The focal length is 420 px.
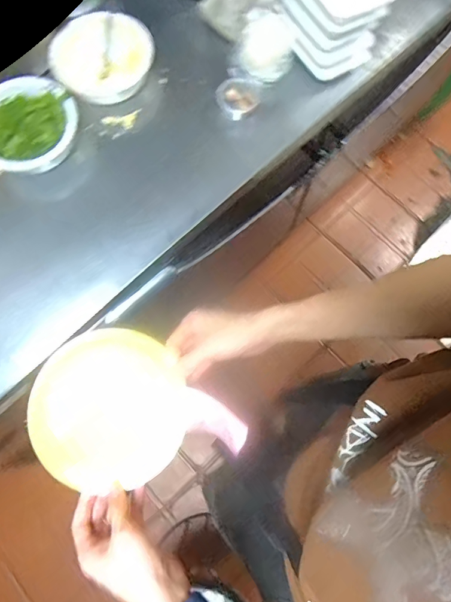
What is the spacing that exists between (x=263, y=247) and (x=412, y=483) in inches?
50.62

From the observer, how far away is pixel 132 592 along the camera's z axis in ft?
1.247

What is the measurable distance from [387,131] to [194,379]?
148.1 cm

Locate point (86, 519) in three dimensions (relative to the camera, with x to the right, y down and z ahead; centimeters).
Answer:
(-14.7, 23.1, 44.7)

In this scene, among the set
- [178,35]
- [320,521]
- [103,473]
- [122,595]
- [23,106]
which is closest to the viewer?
[320,521]

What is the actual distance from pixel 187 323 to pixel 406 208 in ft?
4.494

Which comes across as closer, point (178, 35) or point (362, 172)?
point (178, 35)

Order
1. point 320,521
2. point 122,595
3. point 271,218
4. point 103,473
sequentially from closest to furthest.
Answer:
point 320,521 < point 122,595 < point 103,473 < point 271,218

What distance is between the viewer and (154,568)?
15.24 inches

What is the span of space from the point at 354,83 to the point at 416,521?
802 mm

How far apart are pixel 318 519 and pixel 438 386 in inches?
5.93

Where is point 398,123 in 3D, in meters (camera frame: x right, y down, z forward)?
(0.651, -0.668, 1.575)

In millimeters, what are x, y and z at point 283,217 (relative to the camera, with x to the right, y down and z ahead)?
(208, -300, 1507)

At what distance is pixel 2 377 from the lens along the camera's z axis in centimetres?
71.1

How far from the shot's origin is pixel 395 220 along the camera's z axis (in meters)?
1.565

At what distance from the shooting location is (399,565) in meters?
0.266

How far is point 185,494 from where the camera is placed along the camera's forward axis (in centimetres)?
136.4

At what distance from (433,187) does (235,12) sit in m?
1.128

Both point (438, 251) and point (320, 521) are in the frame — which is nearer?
point (320, 521)

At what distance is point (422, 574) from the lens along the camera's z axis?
0.821ft

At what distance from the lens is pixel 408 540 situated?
0.264 metres

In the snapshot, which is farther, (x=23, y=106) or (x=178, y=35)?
(x=178, y=35)

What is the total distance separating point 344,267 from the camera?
1.534 m
